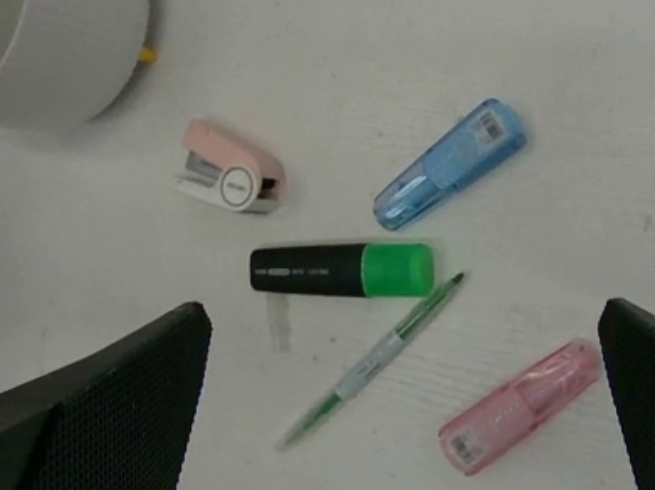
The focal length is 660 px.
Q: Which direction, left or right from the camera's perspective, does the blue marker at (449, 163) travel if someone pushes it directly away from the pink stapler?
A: Right.
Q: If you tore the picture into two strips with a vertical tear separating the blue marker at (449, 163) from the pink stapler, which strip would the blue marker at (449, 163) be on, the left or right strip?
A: Right.
